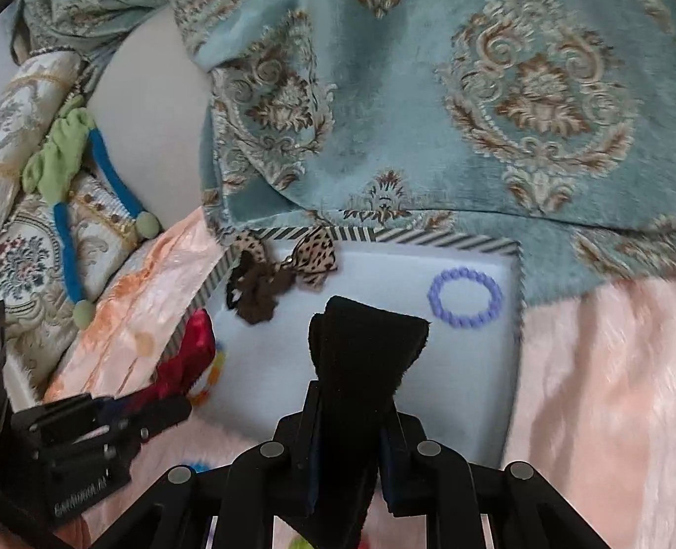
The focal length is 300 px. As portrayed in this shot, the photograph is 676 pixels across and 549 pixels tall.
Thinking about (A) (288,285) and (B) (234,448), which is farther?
(A) (288,285)

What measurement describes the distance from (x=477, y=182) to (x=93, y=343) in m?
0.646

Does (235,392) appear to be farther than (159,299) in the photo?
No

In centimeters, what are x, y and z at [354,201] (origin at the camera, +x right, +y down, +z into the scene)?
(2.0, -8.9, 36.3)

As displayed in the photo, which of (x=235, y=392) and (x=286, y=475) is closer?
(x=286, y=475)

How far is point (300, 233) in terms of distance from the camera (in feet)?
1.151

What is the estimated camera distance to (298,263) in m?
0.328

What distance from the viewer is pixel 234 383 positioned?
271 mm

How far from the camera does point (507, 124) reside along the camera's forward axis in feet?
0.791

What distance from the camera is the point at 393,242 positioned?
30.7cm

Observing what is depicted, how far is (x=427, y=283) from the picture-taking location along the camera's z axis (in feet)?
0.923

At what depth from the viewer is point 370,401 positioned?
0.308ft

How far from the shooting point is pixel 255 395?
25.5 cm

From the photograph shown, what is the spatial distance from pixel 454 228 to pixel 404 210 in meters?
0.061

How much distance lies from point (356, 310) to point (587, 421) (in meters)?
0.179

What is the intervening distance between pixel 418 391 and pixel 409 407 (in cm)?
1.4

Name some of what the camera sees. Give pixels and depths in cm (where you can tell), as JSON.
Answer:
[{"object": "tray", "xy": [444, 243], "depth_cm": 28.0}, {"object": "black fabric bow", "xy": [365, 349], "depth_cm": 11.0}, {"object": "pink quilt", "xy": [611, 408]}]

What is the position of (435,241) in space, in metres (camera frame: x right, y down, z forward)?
(0.093, -0.033, 0.284)
